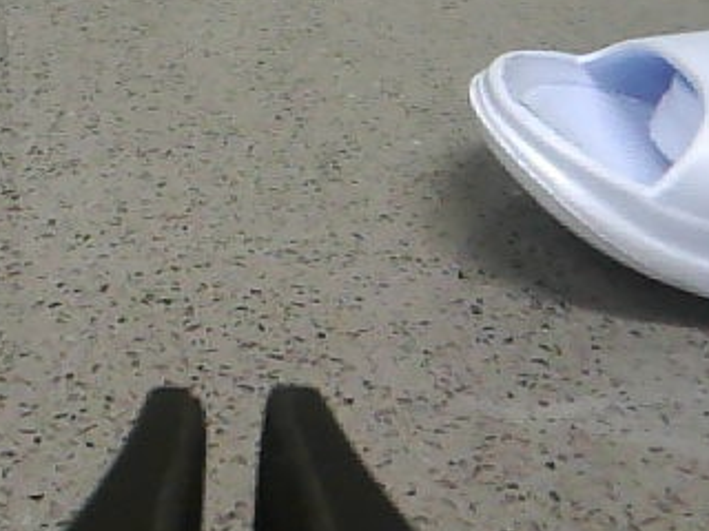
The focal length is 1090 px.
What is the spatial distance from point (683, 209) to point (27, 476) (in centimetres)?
15.7

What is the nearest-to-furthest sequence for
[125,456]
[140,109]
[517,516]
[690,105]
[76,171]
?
[125,456] → [517,516] → [690,105] → [76,171] → [140,109]

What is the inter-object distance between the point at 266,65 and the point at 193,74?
28mm

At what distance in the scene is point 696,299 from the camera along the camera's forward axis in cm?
28.3

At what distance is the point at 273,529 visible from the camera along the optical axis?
0.332 ft

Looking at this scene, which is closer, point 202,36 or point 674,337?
point 674,337

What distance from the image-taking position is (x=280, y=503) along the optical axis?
9.6 cm

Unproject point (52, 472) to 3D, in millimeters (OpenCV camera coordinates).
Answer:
(-57, 39, 205)

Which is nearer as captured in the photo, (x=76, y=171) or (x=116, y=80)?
(x=76, y=171)

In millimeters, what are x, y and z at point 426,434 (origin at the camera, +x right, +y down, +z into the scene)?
(14, 34, 228)

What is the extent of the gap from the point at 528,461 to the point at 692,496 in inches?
1.21

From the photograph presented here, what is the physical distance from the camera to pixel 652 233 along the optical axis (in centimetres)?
26.4

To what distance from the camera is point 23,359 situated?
0.753 feet

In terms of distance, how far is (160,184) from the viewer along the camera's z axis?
297mm

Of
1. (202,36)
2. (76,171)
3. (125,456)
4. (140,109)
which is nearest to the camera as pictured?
(125,456)

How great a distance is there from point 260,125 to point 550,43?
0.460ft

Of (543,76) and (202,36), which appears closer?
(543,76)

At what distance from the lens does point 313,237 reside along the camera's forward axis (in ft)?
0.93

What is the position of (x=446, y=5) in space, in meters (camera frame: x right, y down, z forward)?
(0.038, -0.106, 0.444)

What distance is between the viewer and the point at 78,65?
0.36m

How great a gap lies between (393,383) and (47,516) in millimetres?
79

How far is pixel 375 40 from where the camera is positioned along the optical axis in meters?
0.40

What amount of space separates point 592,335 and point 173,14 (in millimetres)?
217
